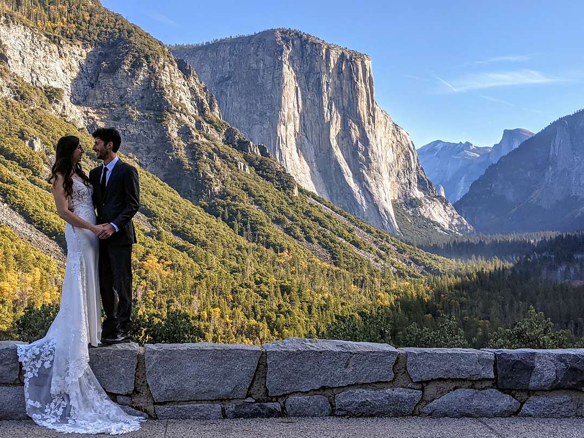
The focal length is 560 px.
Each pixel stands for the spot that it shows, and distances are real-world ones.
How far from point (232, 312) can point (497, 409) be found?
5747 cm

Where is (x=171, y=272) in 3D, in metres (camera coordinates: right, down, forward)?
(-15.45, 6.80, 70.85)

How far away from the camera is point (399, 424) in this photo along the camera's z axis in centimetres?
511

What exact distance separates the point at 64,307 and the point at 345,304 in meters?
73.9

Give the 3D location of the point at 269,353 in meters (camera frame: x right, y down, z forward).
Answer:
(-0.21, 1.26, 5.19)

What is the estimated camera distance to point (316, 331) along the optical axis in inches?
2355

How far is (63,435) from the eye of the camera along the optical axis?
4.56 metres

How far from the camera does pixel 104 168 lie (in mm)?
5447

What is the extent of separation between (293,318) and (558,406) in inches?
2314

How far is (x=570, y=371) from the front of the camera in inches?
214

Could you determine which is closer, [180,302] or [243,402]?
[243,402]

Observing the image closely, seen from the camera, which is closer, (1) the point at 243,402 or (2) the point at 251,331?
(1) the point at 243,402

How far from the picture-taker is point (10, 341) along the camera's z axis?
5.15 metres

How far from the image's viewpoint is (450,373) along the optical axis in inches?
212

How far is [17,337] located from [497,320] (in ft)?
187

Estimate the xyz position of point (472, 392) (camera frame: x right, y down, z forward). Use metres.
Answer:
(1.74, 1.68, 5.40)

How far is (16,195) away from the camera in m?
68.4

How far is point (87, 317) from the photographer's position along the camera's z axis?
512 centimetres

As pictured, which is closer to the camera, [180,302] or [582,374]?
[582,374]

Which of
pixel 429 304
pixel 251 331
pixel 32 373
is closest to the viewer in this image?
pixel 32 373

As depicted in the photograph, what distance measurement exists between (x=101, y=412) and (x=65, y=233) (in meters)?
1.66

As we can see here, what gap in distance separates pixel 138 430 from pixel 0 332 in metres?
26.6

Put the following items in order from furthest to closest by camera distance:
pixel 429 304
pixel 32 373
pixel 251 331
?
pixel 429 304 → pixel 251 331 → pixel 32 373
